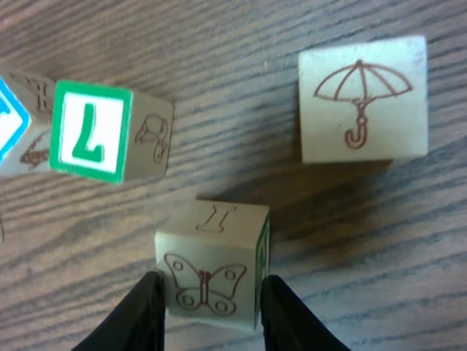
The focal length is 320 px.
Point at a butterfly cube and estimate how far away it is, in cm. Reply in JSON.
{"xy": [212, 242], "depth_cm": 9.2}
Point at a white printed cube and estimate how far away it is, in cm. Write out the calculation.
Pixel: (362, 79)
Edge pixels: (300, 103), (426, 96)
Apparent size = √((426 − 300)² + (103 − 96)²) = 126 px
Actual size ≈ 3.0 cm
Depth = focal length × actual size ÷ apparent size = 320 × 3.0 ÷ 126 = 7.6 cm
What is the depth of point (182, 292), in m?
0.097
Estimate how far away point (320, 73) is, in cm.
8.2
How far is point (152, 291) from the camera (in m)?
0.080
